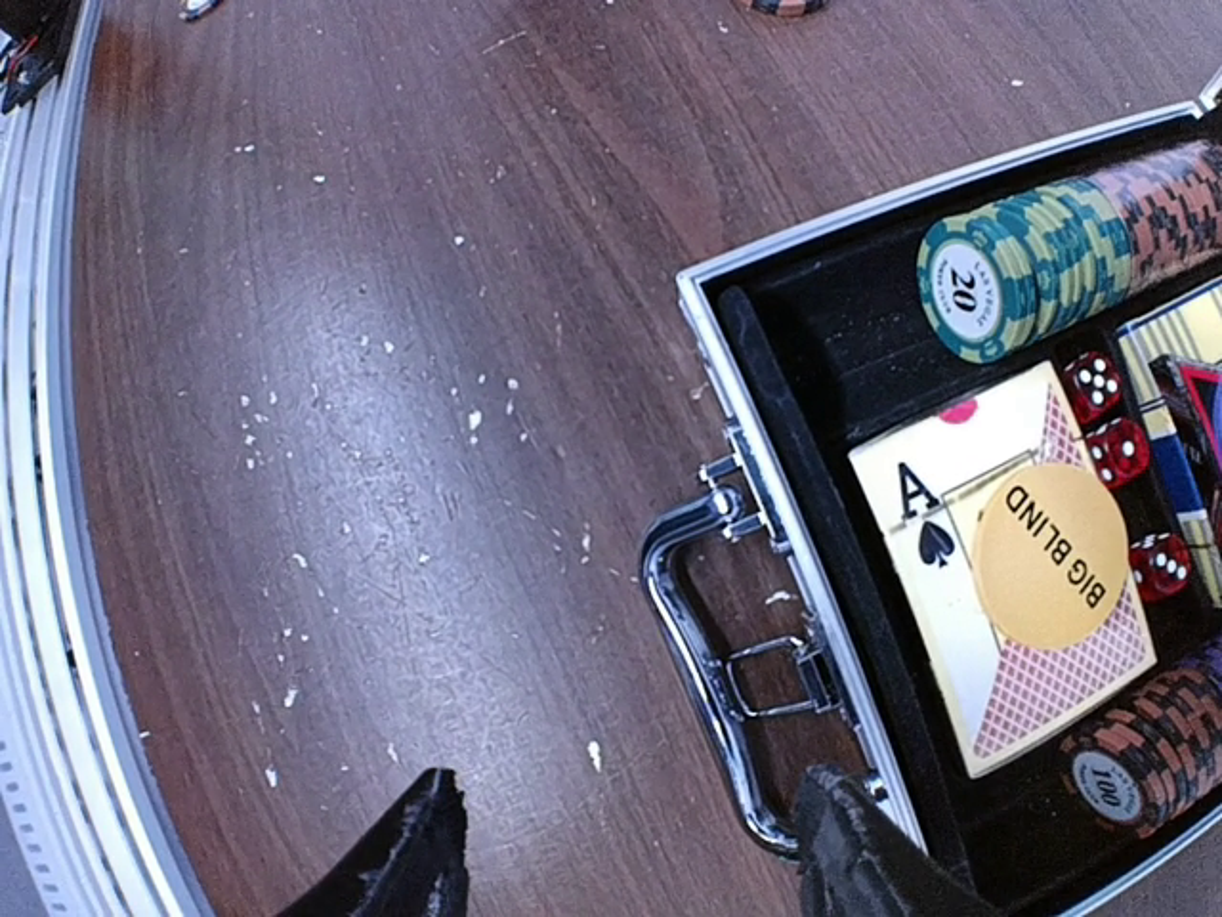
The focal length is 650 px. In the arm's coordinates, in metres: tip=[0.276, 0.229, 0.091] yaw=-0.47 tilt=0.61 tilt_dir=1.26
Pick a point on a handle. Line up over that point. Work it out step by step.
Handle: pixel (711, 682)
Spot straight below the gripper: (663, 705)
Error right in the image ≈ 0.013 m
Error up in the image ≈ 0.008 m
Image right, in the arm's axes = (cos(yaw), sin(yaw)) = (cos(-0.47), sin(-0.47)) = (0.892, -0.453)
Image up, in the arm's axes = (-sin(yaw), cos(yaw)) = (0.453, 0.892)
Move = error right * image right + error up * image up = 0.013 * (0.892, -0.453) + 0.008 * (0.453, 0.892) = (0.015, 0.001) m
New position = tip + move = (0.276, 0.229) + (0.015, 0.001) = (0.291, 0.230) m
Distance to move = sqrt(0.015^2 + 0.001^2) = 0.015 m
Lined up to begin with (within 0.02 m)? 0.015 < 0.02, so yes
